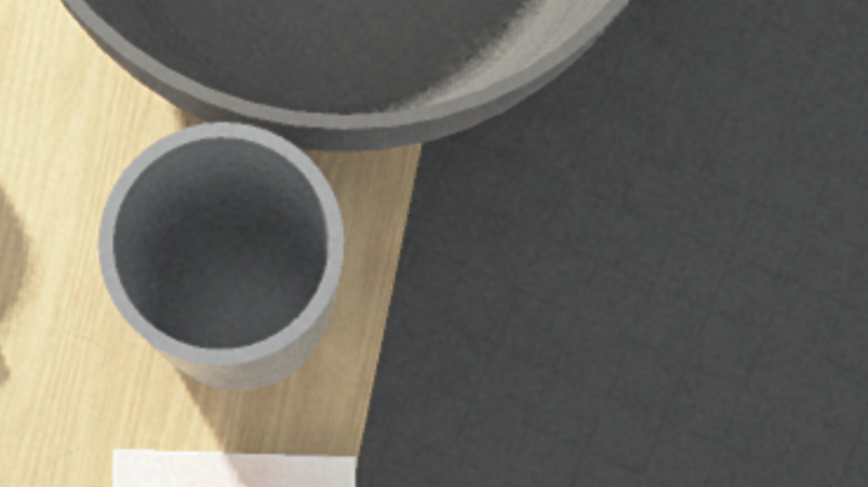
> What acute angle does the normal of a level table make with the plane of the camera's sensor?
79 degrees
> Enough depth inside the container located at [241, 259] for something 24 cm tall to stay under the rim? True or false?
false
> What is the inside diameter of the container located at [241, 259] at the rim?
6 cm
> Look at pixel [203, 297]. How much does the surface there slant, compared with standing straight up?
90 degrees
